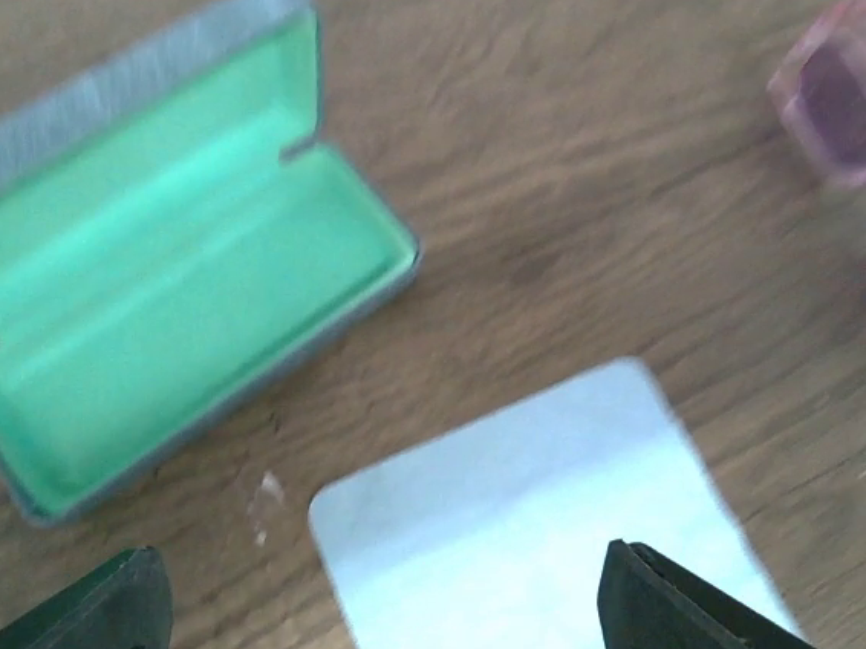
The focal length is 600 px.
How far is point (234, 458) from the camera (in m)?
0.214
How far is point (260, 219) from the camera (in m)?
0.237
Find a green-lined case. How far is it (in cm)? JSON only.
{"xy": [150, 241], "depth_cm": 21.9}
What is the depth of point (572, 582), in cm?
20.3
